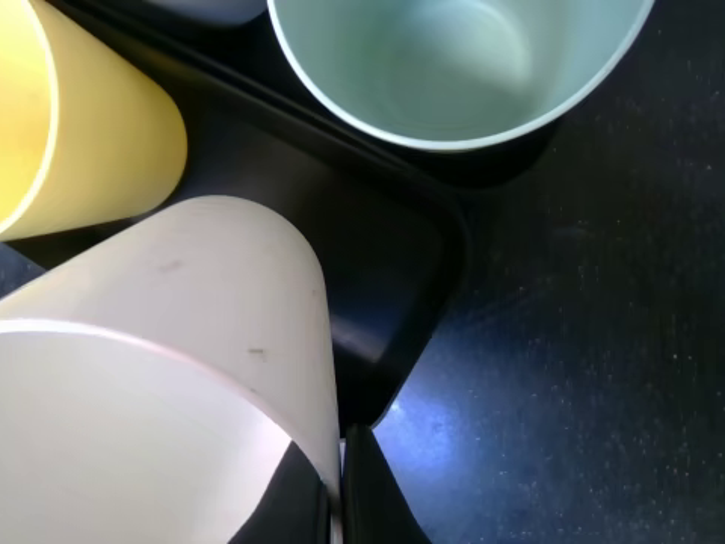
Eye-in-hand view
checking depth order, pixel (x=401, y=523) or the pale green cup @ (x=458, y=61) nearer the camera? pixel (x=401, y=523)
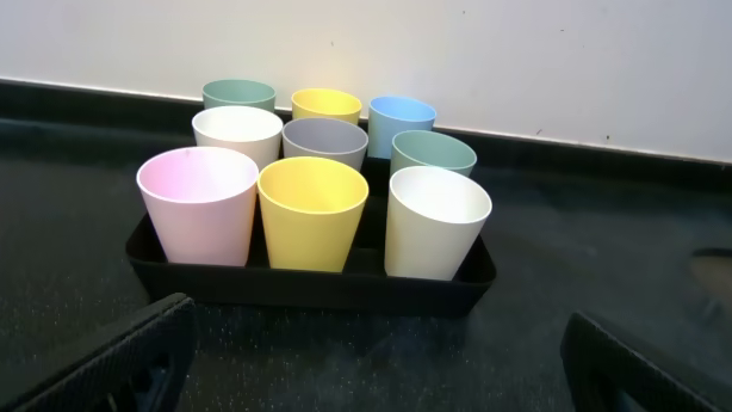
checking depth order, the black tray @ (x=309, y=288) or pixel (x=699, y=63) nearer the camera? black tray @ (x=309, y=288)
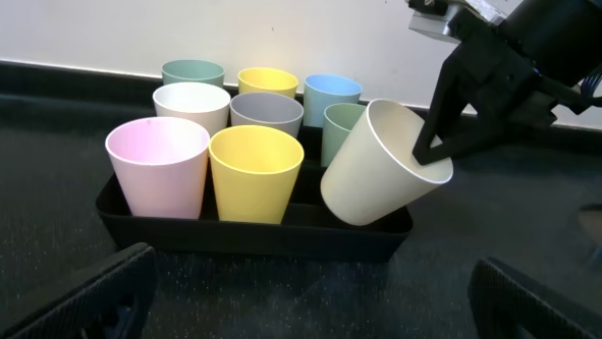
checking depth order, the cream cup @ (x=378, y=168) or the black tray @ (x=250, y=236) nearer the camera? cream cup
